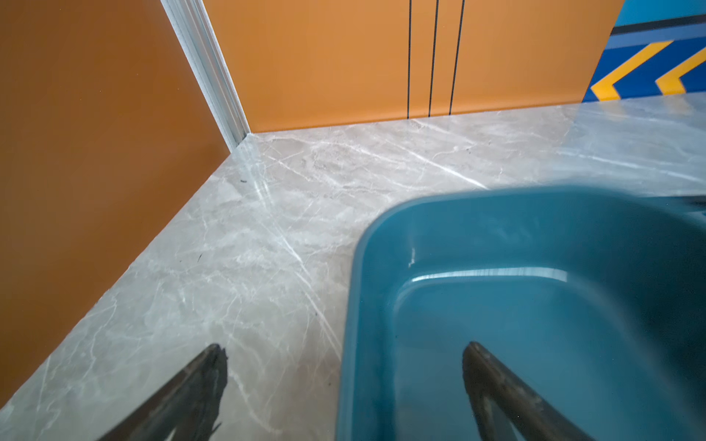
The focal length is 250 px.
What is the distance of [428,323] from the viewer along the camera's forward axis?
0.163 m

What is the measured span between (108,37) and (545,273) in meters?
0.487

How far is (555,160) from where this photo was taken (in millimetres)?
277

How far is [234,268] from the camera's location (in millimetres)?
232

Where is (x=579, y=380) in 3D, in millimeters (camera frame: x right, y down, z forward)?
(123, 80, 129)

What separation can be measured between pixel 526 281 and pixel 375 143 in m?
0.257

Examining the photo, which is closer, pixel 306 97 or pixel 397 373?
pixel 397 373

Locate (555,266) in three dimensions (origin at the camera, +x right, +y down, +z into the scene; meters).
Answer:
(0.141, 0.032, 0.165)

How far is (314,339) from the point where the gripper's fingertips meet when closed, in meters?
0.081

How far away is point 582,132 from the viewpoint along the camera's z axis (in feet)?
1.012

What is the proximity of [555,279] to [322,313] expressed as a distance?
162 millimetres

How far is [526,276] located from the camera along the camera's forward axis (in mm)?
172

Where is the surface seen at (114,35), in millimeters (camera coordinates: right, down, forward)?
(-273, -201, 294)

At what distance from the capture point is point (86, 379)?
17.8 centimetres

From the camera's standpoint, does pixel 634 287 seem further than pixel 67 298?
No

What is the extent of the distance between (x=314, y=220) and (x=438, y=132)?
232mm

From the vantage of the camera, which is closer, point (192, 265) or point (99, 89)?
point (192, 265)

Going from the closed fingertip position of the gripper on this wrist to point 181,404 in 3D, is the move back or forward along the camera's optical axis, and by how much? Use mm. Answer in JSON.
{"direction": "back", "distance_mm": 27}

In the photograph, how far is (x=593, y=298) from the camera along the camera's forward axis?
0.506 ft

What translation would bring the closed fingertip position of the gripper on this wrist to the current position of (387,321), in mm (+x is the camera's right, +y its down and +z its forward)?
(29, 14, 68)

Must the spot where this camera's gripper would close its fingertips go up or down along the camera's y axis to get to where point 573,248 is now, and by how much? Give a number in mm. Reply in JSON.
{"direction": "up", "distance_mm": 32}

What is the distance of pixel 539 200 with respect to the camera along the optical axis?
0.475 ft

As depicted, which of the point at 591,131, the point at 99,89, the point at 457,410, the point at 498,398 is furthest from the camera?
the point at 591,131

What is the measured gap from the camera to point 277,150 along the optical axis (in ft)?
1.322

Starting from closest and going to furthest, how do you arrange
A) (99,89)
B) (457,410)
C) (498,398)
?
(498,398)
(457,410)
(99,89)

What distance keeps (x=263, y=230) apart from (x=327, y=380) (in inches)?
6.26

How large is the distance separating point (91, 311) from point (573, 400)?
355mm
